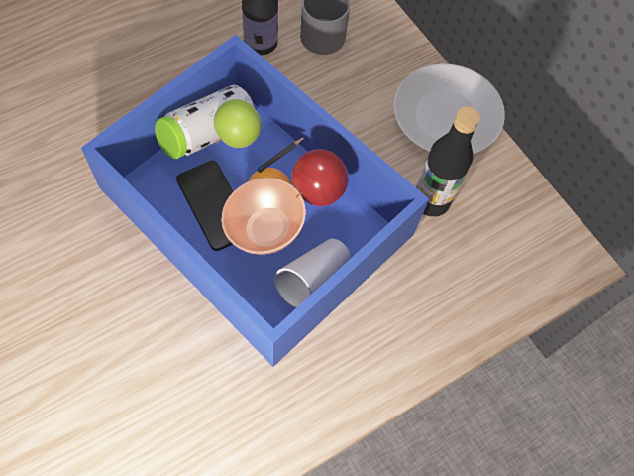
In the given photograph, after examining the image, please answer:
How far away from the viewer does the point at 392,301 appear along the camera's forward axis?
1064 mm

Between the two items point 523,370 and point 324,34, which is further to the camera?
point 523,370

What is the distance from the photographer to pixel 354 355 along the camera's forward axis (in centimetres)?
102.6

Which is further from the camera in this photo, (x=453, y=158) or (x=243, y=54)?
(x=243, y=54)

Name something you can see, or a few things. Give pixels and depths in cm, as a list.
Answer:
- jar (194, 123): 106.1 cm
- cup (310, 271): 98.3 cm
- plate (440, 102): 121.5 cm
- phone (207, 199): 110.5 cm

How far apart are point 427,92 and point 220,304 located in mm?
519

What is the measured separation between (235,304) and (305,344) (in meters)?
0.154

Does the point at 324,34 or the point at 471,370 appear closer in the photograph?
the point at 471,370

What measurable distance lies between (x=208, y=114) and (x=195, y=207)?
144mm

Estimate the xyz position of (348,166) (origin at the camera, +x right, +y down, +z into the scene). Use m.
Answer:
(0.047, -0.109, 1.089)

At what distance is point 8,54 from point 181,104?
361mm

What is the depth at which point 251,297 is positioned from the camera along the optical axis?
41.37 inches

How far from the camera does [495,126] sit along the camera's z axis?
46.51 inches

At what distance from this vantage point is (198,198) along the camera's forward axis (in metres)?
1.105

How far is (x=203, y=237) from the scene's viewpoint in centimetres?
108.7

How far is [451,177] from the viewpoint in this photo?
39.90 inches

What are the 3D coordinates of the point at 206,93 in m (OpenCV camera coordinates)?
(-0.177, -0.231, 1.137)

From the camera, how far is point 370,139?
1181 millimetres
